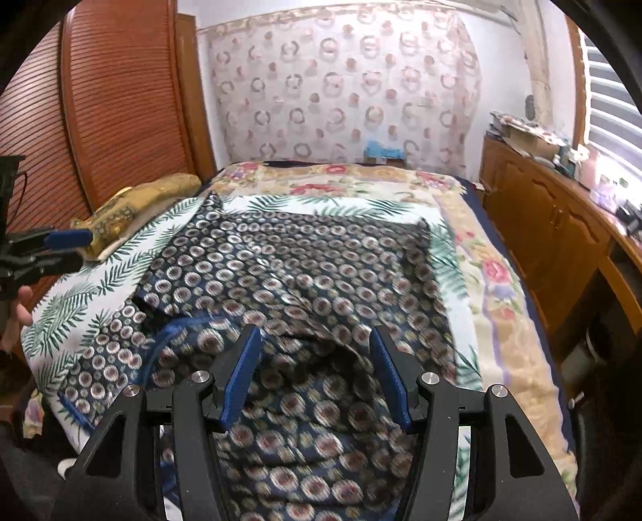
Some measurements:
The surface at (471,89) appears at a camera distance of 126.7 centimeters.
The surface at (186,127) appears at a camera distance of 111.9 centimeters.
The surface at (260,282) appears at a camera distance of 21.8 centimeters.
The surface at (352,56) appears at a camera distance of 138.9 centimeters.
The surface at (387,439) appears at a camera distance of 11.8 centimeters.
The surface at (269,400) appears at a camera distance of 14.4 centimeters.
